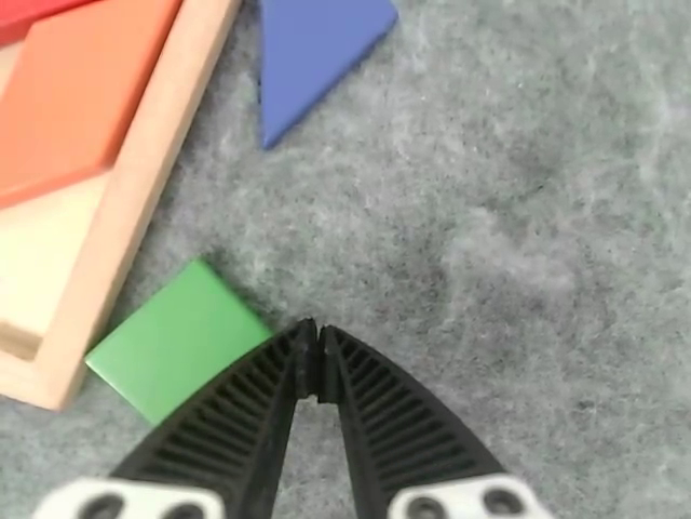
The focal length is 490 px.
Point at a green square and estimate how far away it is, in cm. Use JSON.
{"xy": [177, 336], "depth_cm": 11.5}
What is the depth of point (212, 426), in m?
0.09
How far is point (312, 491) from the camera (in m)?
0.13
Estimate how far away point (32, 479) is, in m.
0.12
